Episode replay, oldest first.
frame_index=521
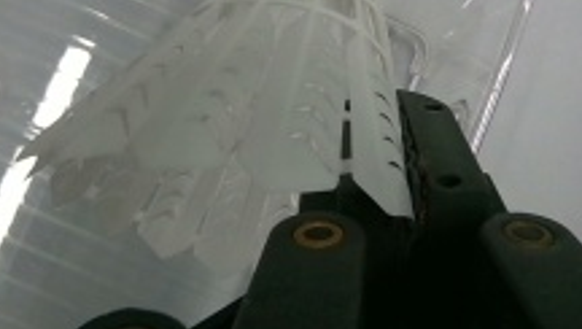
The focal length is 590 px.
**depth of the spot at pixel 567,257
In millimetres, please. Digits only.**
69

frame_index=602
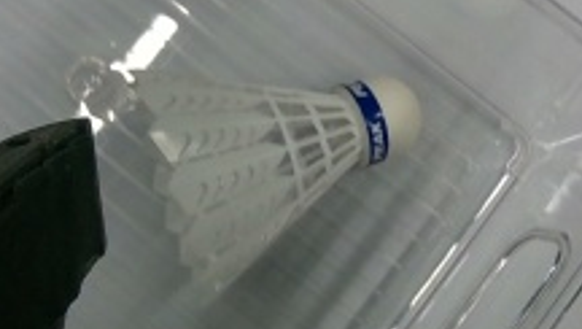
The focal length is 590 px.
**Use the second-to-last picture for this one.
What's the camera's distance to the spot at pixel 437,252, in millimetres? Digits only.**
81

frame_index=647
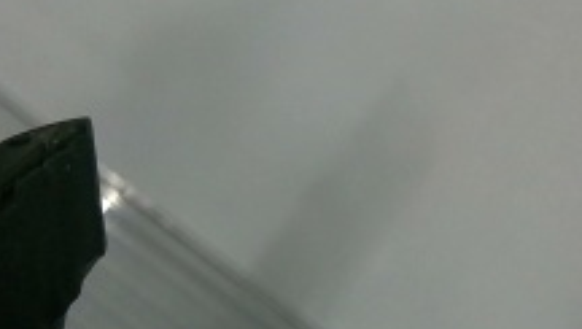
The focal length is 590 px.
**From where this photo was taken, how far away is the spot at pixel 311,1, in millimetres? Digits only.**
257

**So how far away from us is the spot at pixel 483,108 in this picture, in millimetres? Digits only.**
244

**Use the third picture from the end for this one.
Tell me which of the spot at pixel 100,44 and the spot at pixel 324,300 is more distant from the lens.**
spot at pixel 100,44

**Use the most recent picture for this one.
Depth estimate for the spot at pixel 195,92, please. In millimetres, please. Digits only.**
244

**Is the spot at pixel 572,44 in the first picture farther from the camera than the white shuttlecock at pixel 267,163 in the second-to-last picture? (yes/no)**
yes

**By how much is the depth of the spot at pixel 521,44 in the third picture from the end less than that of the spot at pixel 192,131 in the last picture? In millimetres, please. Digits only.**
43

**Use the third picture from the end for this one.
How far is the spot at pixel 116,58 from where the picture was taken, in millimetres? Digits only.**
190

